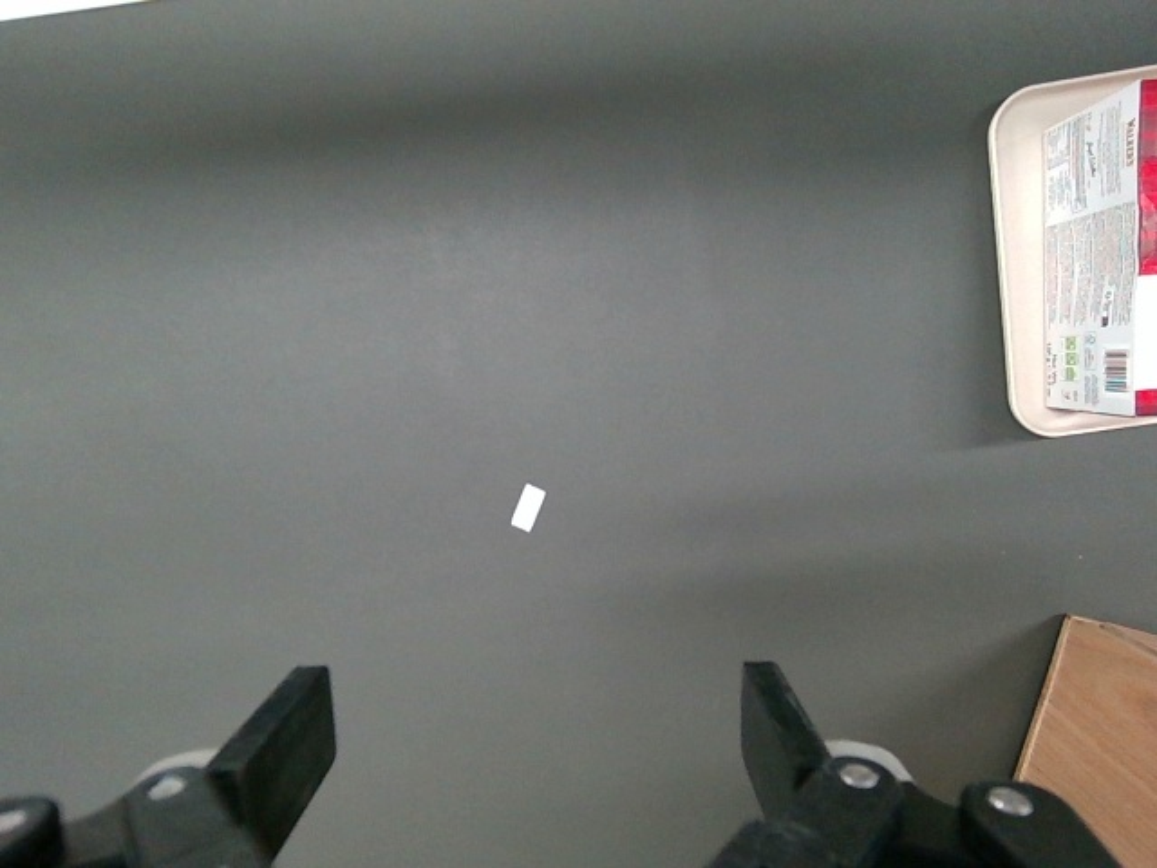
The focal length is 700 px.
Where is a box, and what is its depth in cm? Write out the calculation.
Position in the image: (1103, 152)
Edges: (1100, 102), (1100, 411)
Size in pixels = 411 - 102 = 309 px
True size ≈ 20.5 cm
Depth = focal length * true size / size in pixels = 700 * 20.5 / 309 = 46.4 cm
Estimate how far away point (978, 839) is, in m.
0.09
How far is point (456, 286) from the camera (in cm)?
55.8
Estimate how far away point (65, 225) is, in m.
0.56
